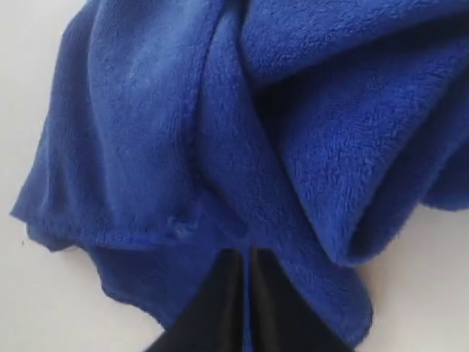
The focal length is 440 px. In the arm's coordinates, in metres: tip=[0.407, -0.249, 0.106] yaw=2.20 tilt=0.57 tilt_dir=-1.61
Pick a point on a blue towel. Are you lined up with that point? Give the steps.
Blue towel: at (279, 108)
Going straight down, the gripper lands at: (301, 248)
Error right in the picture ≈ -0.007 m
Error up in the picture ≈ 0.051 m
Picture right, in the arm's axes = (cos(yaw), sin(yaw)) = (cos(2.20), sin(2.20)) = (-0.589, 0.808)
Picture up, in the arm's axes = (-sin(yaw), cos(yaw)) = (-0.808, -0.589)
Move = error right × picture right + error up × picture up = -0.007 × (-0.589, 0.808) + 0.051 × (-0.808, -0.589) = (-0.037, -0.036) m
New position = tip + move = (0.407, -0.249) + (-0.037, -0.036) = (0.370, -0.285) m
Distance to move = √((-0.037)² + (-0.036)²) = 0.052 m
Lined up (within 0.02 m)? 0.052 ≥ 0.02, so no
